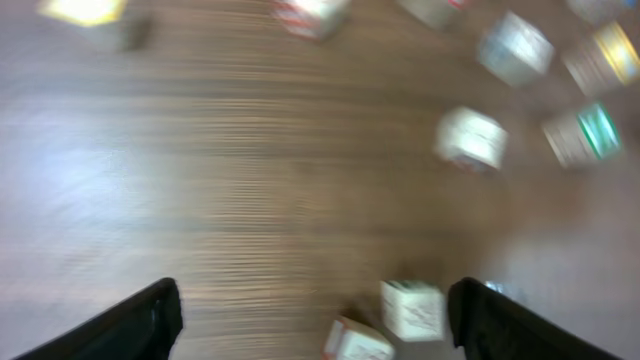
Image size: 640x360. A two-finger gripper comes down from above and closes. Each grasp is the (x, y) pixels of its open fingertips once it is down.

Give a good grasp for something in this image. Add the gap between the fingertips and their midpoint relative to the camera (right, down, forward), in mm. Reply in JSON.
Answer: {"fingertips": [[395, 249], [416, 357]], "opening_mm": 76, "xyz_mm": [60, 86, 228]}

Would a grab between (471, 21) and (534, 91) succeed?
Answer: Yes

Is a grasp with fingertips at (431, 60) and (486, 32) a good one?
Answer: No

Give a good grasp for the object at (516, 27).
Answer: [[455, 37], [543, 71]]

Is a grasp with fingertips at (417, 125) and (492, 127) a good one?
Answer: Yes

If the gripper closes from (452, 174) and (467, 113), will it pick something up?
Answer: Yes

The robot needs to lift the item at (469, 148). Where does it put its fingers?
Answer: [[452, 107], [464, 184]]

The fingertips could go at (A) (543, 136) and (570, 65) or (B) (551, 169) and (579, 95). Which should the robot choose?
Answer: B

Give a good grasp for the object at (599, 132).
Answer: [[569, 89], [570, 184]]

